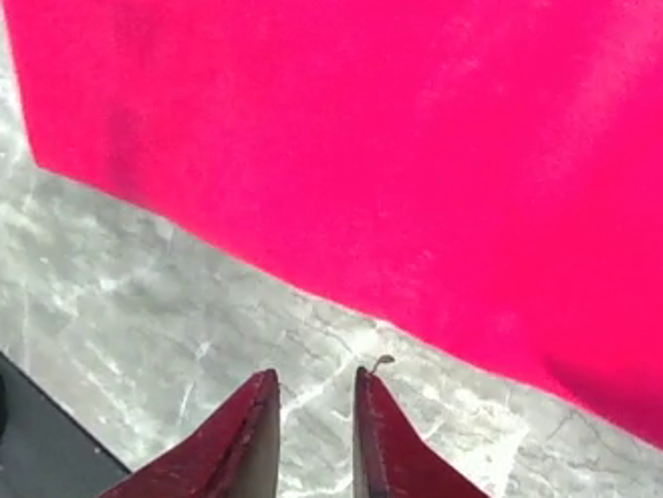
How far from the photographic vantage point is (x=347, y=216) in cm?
19.6

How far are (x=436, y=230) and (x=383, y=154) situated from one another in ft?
0.070

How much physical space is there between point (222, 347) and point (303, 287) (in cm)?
5.6

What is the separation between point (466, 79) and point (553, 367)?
0.063m

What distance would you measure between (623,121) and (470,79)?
1.31 inches

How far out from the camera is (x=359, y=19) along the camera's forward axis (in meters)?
0.174

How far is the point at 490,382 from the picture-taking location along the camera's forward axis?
191 mm

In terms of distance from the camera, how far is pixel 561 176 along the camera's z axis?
0.155m

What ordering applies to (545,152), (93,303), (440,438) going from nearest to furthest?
(545,152) < (440,438) < (93,303)

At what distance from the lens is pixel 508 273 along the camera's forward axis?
0.170 m

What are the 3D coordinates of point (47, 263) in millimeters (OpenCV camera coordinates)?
(-114, 6, 320)

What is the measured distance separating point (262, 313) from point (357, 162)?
7.1 cm

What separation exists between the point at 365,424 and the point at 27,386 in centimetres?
30.0

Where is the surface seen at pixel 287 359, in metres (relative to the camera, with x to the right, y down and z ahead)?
(-0.014, 0.034, 0.240)

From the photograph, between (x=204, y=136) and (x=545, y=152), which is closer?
(x=545, y=152)

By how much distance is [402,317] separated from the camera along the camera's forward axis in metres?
0.197

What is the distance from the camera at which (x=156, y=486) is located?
0.294 ft

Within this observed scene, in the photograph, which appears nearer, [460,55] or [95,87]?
[460,55]

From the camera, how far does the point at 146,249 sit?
0.269 meters

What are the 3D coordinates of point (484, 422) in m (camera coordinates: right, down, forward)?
(0.038, 0.044, 0.196)

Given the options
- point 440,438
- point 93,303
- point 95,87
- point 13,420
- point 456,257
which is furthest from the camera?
point 13,420

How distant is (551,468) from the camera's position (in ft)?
0.616

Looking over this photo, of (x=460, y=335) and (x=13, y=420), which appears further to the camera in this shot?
(x=13, y=420)
